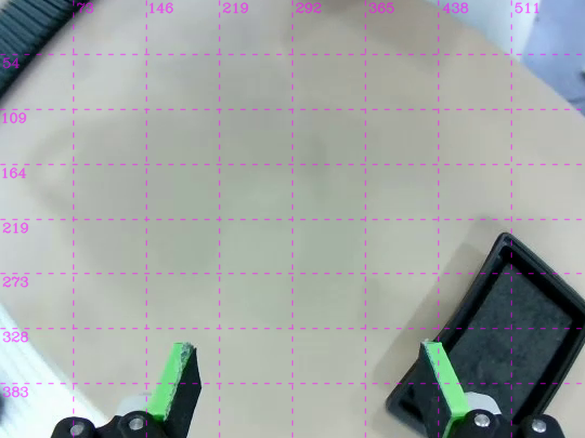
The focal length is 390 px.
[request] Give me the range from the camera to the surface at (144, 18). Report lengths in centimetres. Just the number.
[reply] 42
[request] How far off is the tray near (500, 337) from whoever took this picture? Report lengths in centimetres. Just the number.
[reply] 31
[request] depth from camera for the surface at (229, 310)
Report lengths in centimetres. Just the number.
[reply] 34
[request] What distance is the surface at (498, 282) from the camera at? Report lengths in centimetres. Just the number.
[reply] 32
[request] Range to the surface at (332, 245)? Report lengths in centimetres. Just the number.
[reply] 34
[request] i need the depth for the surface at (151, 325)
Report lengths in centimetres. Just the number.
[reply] 34
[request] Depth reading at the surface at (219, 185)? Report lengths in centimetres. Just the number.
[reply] 36
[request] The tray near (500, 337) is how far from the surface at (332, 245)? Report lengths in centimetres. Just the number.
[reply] 18
